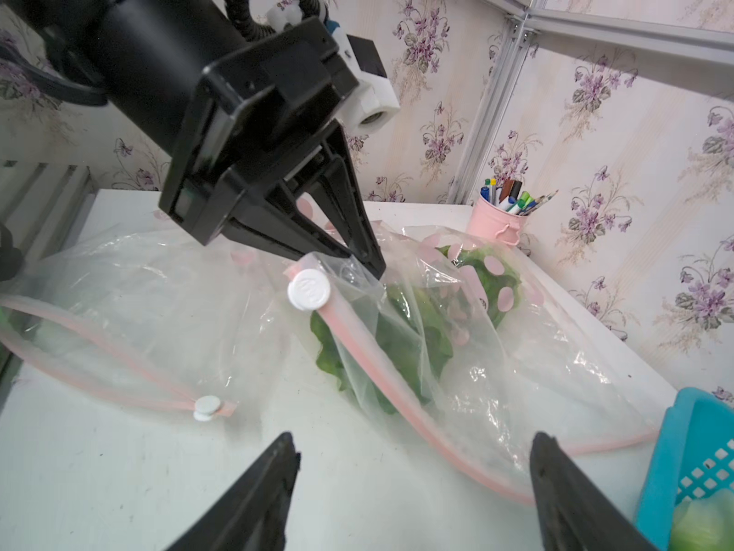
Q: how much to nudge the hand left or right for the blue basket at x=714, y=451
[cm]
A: right by 28.6
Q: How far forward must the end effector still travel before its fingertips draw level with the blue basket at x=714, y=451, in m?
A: 0.131
